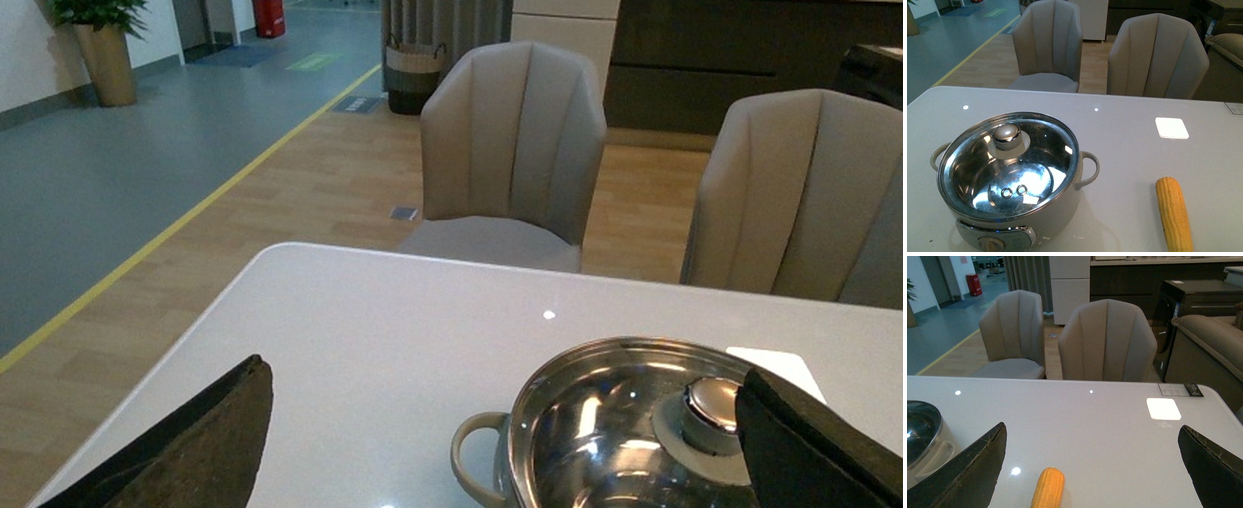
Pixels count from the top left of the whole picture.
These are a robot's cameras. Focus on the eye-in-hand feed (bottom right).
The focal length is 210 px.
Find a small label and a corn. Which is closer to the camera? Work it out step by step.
Small label: at (1180, 389), depth ≈ 75.6 cm
Corn: at (1047, 488), depth ≈ 37.5 cm
Compare the depths: 37.5 < 75.6
Closer to the camera: corn
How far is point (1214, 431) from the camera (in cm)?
58.5
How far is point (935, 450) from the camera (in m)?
0.37
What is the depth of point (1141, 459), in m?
0.51
